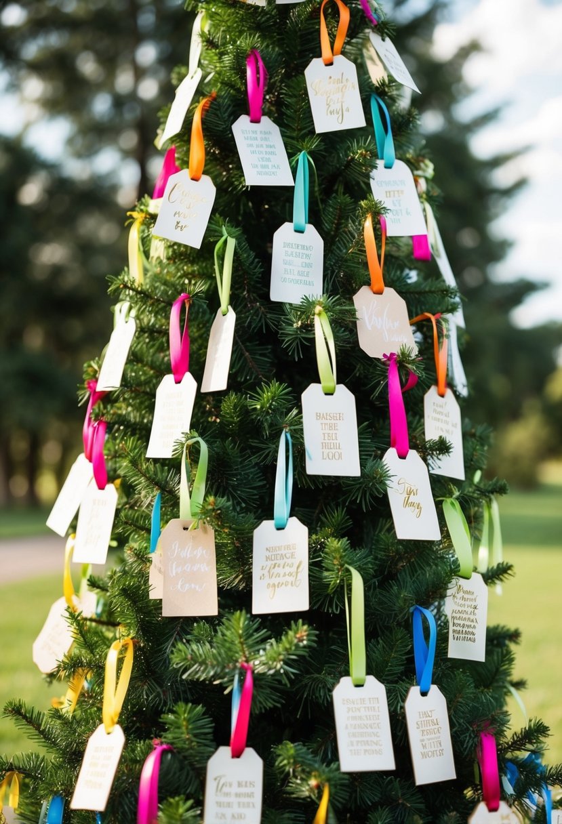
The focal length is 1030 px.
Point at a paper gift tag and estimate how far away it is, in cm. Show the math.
Pixel: (429, 736)
Opposite edges: (417, 686), (435, 783)
Size in pixels = √((435 − 417)² + (783 − 686)²) = 99 px
Real size ≈ 8.7 cm
Depth = focal length × real size ÷ size in pixels = 1030 × 8.7 ÷ 99 = 90.5 cm
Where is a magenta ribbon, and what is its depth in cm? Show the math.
Pixel: (398, 406)
Opposite edges: (394, 352), (401, 457)
Size in pixels = √((401 − 394)² + (457 − 352)²) = 105 px
Real size ≈ 10.2 cm
Depth = focal length × real size ÷ size in pixels = 1030 × 10.2 ÷ 105 = 100.1 cm
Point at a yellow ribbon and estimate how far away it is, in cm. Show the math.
Pixel: (115, 685)
Opposite edges: (108, 734), (123, 637)
Size in pixels = √((123 − 108)² + (734 − 637)²) = 98 px
Real size ≈ 8.8 cm
Depth = focal length × real size ÷ size in pixels = 1030 × 8.8 ÷ 98 = 92.5 cm
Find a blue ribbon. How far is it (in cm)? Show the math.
Pixel: (283, 482)
Opposite edges: (280, 528), (286, 431)
Size in pixels = √((286 − 280)² + (528 − 431)²) = 97 px
Real size ≈ 8.7 cm
Depth = focal length × real size ÷ size in pixels = 1030 × 8.7 ÷ 97 = 92.4 cm
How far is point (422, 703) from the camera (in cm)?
92.7
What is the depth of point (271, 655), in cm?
86.3
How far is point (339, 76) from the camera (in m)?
1.074
